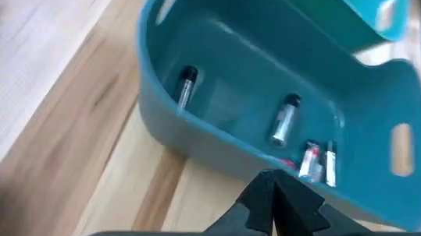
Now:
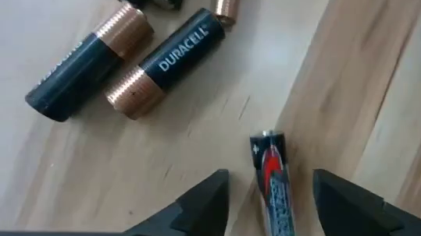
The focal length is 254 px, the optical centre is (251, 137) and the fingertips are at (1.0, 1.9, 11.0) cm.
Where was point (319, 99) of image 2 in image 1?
[44, 154]
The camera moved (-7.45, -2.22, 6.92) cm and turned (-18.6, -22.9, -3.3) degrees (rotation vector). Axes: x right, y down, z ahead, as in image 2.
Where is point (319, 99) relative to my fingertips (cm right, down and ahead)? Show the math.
Same point in image 1: (44, 154)
Lens distortion: small
With the camera's turn undone = (44, 154) rotated by (18.6, 22.9, 3.3) degrees = (175, 66)
Disparity in x = 175 − 319 = -144 px
Pixels from centre = 175 − 251 = -76 px
Depth = (focal length × move right − pixels from centre × move ahead) / disparity = (254 × (-7.45) − (-76) × 6.92) / (-144) = (-1892.3 − (-525.92)) / (-144) = -1366.38 / (-144) = 9.5 cm
Right of the camera = (x − centre x) × depth / focal length = (319 − 251) × 9.5 / 254 = 2.5 cm
Down from the camera = (y − centre y) × depth / focal length = (99 − 137) × 9.5 / 254 = -1.4 cm
From the fingertips = (right, down, depth) − fingertips = (2.5, -1.4, 9.5) − (1.0, 1.9, 11.0) = (1.5, -3.3, -1.5) cm
Would the fingertips close on that exact spot? no
